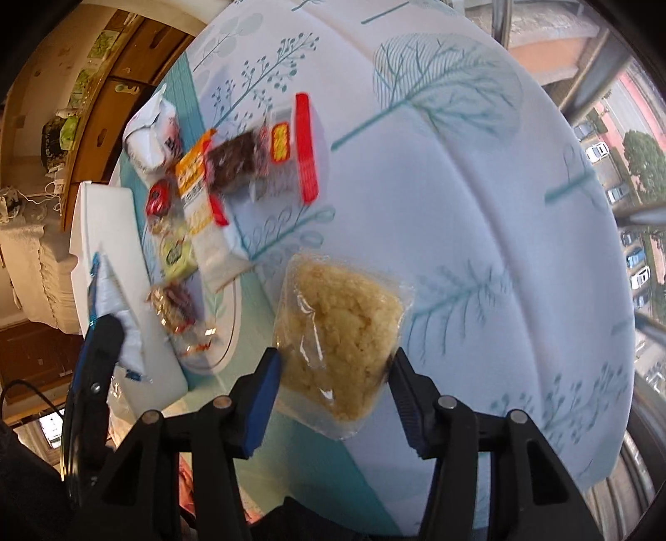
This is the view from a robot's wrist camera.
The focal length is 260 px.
Of pixel 225,435 and pixel 540,292, the one sitting further away is pixel 540,292.
The distance from the camera to pixel 209,202 is 6.1 inches.
Pixel 275,353 lies at roughly 4.4 inches from the camera.
